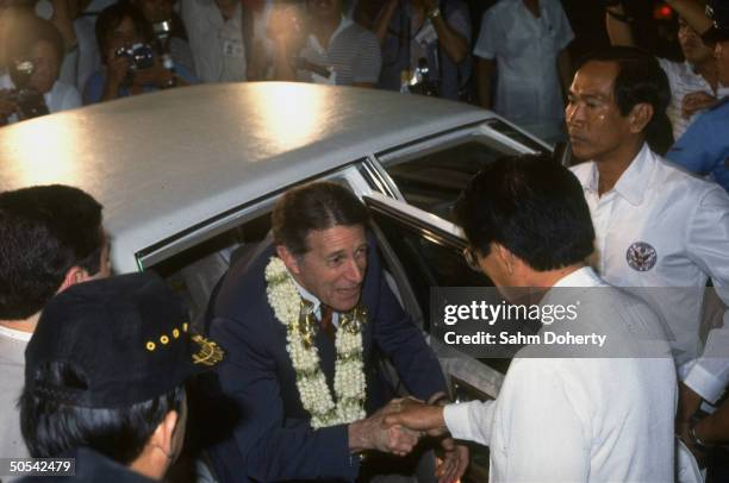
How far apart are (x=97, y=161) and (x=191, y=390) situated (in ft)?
3.22

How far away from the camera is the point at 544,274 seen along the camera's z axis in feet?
6.64

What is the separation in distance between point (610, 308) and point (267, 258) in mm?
1502

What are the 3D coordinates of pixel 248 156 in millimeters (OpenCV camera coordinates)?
(-450, -330, 3037)

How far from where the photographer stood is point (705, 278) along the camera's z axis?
2916mm

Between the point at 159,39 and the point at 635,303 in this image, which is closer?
the point at 635,303

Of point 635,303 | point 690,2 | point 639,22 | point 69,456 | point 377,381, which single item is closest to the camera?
point 69,456

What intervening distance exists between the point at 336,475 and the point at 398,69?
15.7 feet

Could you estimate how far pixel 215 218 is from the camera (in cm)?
270

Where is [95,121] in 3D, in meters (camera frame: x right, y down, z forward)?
(-1.22, -0.54, 3.55)

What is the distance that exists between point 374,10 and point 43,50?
125 inches

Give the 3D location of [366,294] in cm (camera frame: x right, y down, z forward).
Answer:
(1, 21, 315)

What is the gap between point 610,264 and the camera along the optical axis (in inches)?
118

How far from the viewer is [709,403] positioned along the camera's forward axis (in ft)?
9.80

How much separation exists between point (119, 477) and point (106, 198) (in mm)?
1639

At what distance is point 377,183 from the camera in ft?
10.2

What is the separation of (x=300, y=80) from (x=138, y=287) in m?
5.16

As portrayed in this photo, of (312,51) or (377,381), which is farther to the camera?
(312,51)

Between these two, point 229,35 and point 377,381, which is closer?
point 377,381

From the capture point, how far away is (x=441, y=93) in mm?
7008

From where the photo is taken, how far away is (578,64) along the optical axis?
3.37 meters

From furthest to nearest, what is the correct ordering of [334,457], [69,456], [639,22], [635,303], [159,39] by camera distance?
[639,22], [159,39], [334,457], [635,303], [69,456]

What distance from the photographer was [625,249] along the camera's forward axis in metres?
2.93
